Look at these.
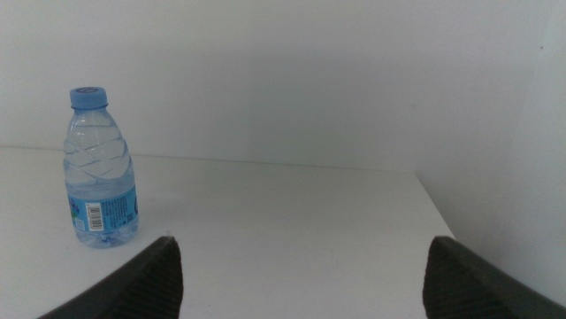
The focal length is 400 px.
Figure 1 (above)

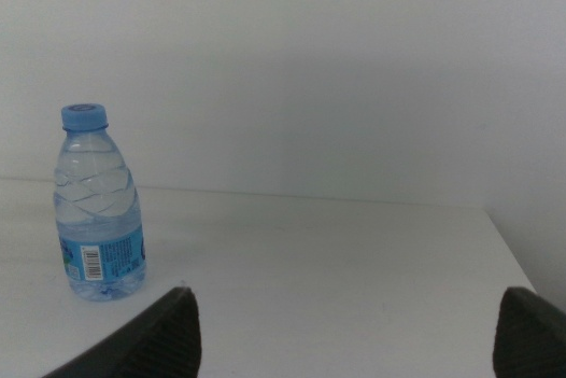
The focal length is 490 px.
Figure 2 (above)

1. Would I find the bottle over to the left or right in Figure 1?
left
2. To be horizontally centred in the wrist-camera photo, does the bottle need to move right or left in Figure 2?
right
